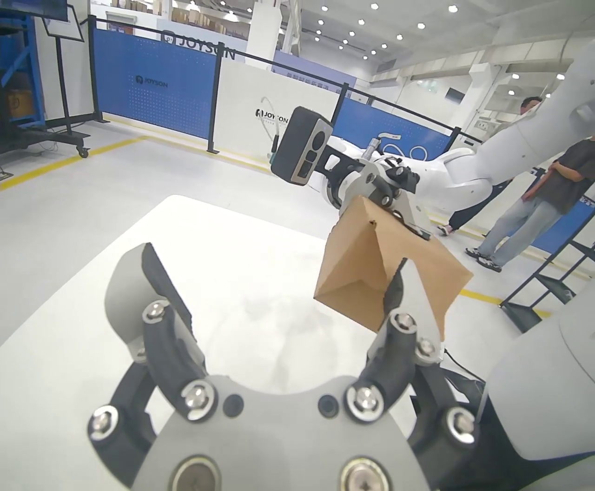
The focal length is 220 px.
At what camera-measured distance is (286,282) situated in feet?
1.649

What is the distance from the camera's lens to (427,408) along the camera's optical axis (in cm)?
7.0

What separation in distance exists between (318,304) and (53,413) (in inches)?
16.68

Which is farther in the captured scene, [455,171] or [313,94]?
[313,94]

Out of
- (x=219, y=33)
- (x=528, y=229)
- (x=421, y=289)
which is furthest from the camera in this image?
(x=219, y=33)

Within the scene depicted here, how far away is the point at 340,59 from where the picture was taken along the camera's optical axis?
4.906 metres

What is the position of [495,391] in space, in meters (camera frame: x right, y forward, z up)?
(0.392, 0.378, -0.264)

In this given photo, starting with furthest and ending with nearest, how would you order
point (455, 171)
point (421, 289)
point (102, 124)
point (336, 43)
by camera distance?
point (336, 43) > point (102, 124) > point (455, 171) > point (421, 289)

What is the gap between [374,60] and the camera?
191.53 inches

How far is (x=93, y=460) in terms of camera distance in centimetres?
19.8

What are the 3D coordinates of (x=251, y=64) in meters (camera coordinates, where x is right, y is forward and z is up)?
(-0.397, 2.607, 2.249)

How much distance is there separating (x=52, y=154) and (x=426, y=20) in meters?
5.980

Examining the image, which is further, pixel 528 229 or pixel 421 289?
pixel 528 229

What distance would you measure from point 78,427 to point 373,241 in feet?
1.149

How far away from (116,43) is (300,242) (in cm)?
348.7

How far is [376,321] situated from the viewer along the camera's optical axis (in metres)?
0.176

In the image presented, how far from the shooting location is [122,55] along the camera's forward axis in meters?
2.376

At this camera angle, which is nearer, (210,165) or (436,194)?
(436,194)

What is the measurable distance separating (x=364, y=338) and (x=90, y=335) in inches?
18.10

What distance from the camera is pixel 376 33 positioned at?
14.704 feet

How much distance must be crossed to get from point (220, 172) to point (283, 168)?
2.564 m

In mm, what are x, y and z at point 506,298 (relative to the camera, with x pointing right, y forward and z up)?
(1971, 1850, -429)

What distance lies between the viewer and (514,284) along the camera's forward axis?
2289 millimetres
